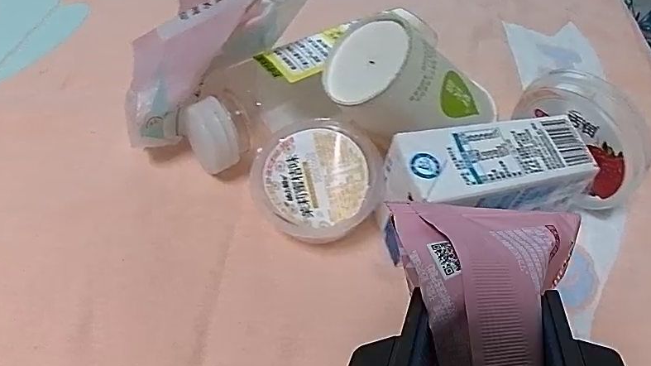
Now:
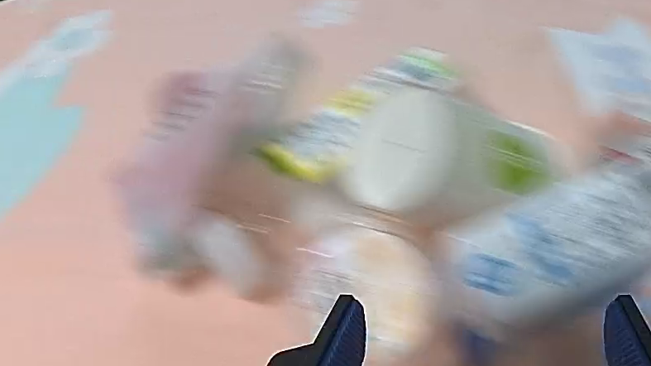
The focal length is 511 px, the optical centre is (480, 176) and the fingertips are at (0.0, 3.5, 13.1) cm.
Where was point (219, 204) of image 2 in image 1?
[213, 90]
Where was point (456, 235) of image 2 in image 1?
[399, 137]
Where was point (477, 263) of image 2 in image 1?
[412, 156]
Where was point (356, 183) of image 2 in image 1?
[330, 87]
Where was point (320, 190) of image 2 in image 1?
[298, 92]
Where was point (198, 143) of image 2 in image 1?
[212, 29]
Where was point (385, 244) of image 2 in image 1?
[342, 143]
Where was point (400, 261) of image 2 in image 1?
[351, 158]
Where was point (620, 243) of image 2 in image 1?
[529, 168]
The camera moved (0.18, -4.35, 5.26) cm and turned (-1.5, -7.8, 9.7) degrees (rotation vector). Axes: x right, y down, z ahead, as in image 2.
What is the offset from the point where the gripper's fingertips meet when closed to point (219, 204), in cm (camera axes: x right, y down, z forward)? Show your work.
Match in image 1: (213, 90)
Lens distortion: too large to triangulate
Depth by eye ≈ 20.3 cm
Right of the camera ≈ -11.4 cm
Down from the camera ≈ 1.2 cm
Offset = (right, down, depth) − fingertips = (-11.4, 1.2, 20.3) − (0.0, 3.5, 13.1) = (-11.4, -2.3, 7.2) cm
Would the fingertips close on that exact spot? no
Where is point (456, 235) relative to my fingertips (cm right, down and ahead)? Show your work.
Match in image 1: (399, 137)
Lens distortion: small
Without the rotation = (399, 137) rotated by (1.5, 7.8, -9.7) degrees = (462, 132)
Disparity in y = 132 − 235 = -103 px
Pixels from centre = 132 − 176 = -44 px
Depth = (focal length × move down − pixels from centre × move ahead) / disparity = (511 × (-4.35) − (-44) × 5.26) / (-103) = (-2222.85 − (-231.44)) / (-103) = -1991.41 / (-103) = 19.3 cm
Right of the camera = (x − centre x) × depth / focal length = (456 − 480) × 19.3 / 511 = -0.9 cm
Down from the camera = (y − centre y) × depth / focal length = (235 − 176) × 19.3 / 511 = 2.2 cm
Offset = (right, down, depth) − fingertips = (-0.9, 2.2, 19.3) − (0.0, 3.5, 13.1) = (-0.9, -1.3, 6.2) cm
Would the fingertips close on that exact spot? no
